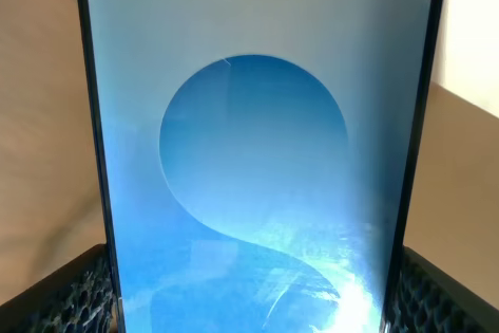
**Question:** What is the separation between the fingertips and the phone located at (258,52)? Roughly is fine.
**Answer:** ~6 cm.

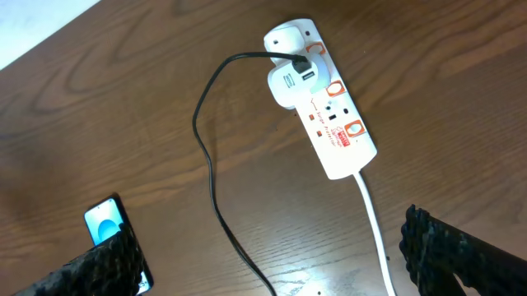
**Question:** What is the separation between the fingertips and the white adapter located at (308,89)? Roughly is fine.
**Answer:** ~23 cm.

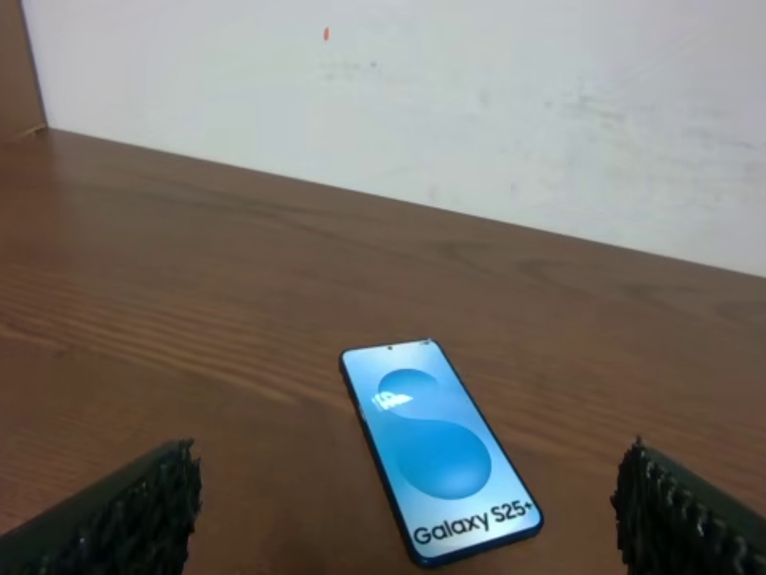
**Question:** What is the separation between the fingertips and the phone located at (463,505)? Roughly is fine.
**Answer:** ~20 cm.

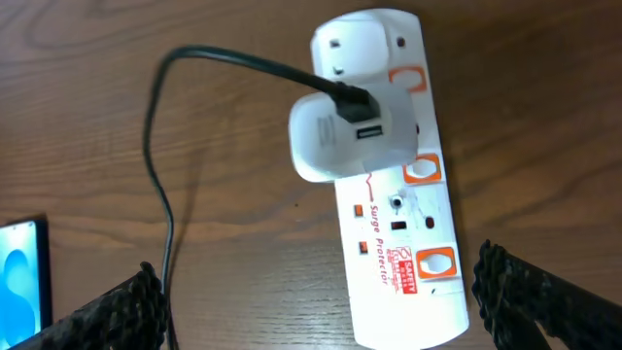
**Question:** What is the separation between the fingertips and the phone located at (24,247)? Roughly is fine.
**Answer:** ~37 cm.

